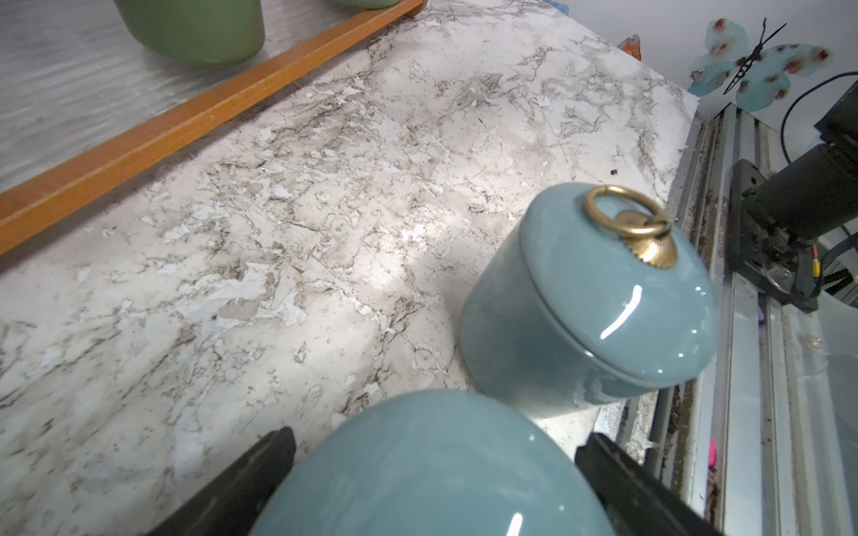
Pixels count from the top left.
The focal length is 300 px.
Q1. How far must the fingertips go to be at the blue canister @ [588, 324]? Report lengths in cm. Round it.
A1. 6 cm.

